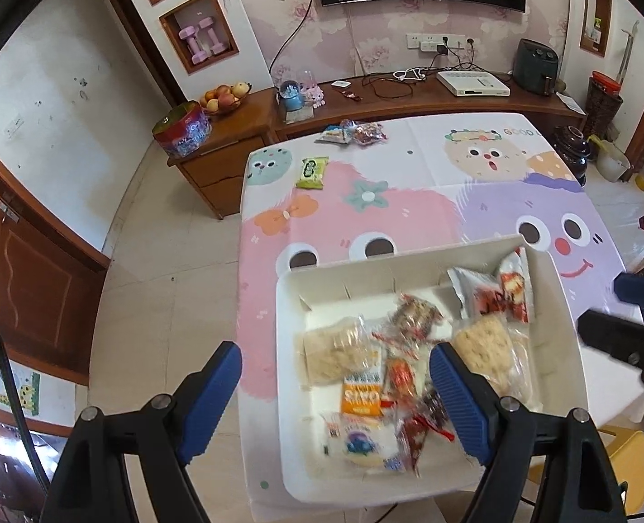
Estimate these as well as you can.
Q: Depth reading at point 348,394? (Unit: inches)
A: about 11.2 in
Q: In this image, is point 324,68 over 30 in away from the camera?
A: yes
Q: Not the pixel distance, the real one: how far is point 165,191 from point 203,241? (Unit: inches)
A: about 29.1 in
